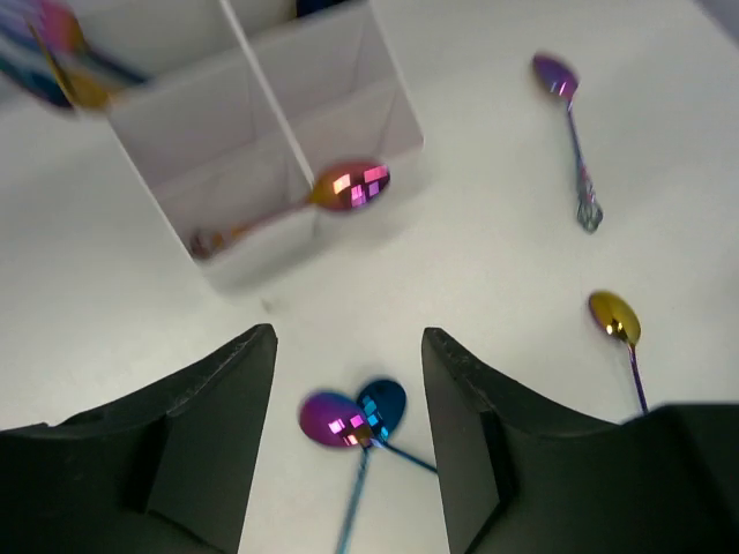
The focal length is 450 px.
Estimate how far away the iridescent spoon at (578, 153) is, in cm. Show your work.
Real size: about 17.7 cm
Edges: (550, 55), (599, 223)
Size in the image = sqrt((599 - 550)^2 + (223 - 55)^2) = 175 px
Depth = focal length * real size / size in the image = 450 * 17.7 / 175 = 45.5 cm
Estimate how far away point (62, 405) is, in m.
0.312
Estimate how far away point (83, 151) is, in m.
0.360
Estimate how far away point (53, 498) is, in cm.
5.1
